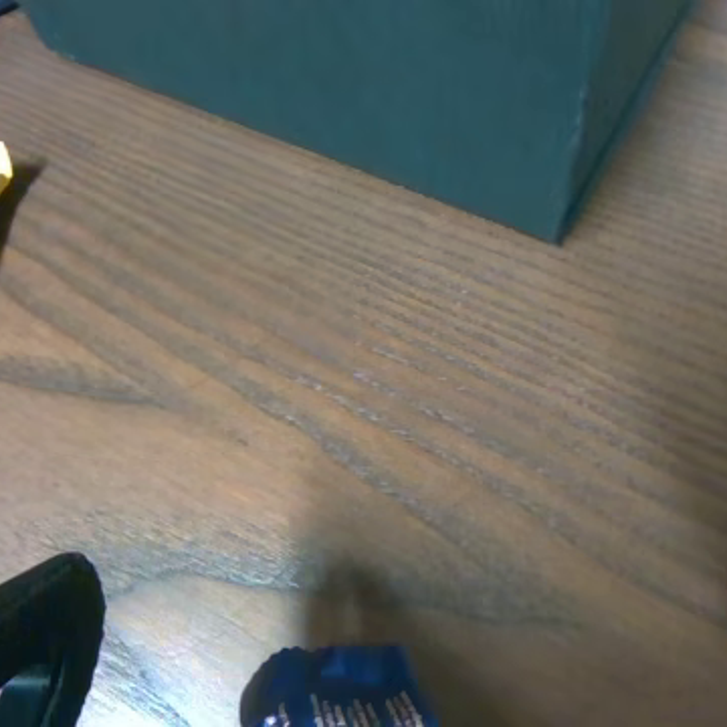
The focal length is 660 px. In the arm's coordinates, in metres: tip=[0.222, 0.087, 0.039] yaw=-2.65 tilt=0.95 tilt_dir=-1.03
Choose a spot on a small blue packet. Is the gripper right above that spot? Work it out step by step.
Small blue packet: at (340, 685)
Going straight down, the gripper lands at: (428, 643)
Error right in the picture ~ -0.015 m
Error up in the picture ~ -0.010 m
Picture right, in the arm's axes = (cos(yaw), sin(yaw)) = (cos(-2.65), sin(-2.65)) = (-0.882, -0.472)
Picture up, in the arm's axes = (-sin(yaw), cos(yaw)) = (0.472, -0.882)
Move = error right * picture right + error up * picture up = -0.015 * (-0.882, -0.472) + (-0.010) * (0.472, -0.882) = (0.009, 0.016) m
New position = tip + move = (0.222, 0.087) + (0.009, 0.016) = (0.231, 0.103) m
Distance to move = sqrt(0.009**2 + 0.016**2) = 0.018 m
Lined up (within 0.02 m)? 0.018 < 0.02, so yes
